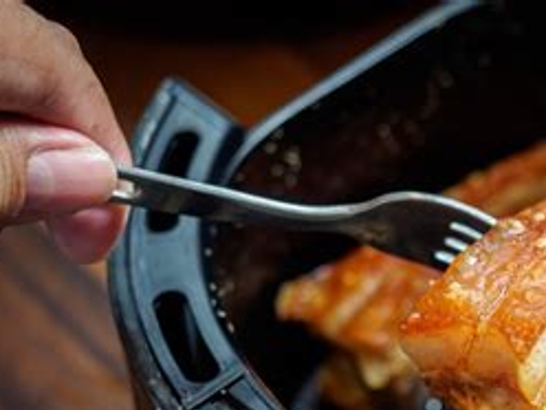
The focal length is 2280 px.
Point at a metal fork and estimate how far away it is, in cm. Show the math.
Location: (357, 221)
Opposite edges: (115, 190), (481, 234)
Span in the image = sqrt((481 - 115)^2 + (234 - 190)^2) = 369 px
Real span ≈ 9.5 cm
Distance from the camera = focal length * real span / span in the image = 2280 * 9.5 / 369 = 58.7 cm
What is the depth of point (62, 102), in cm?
54.0
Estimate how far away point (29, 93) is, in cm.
53.0
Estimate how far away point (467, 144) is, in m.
0.720
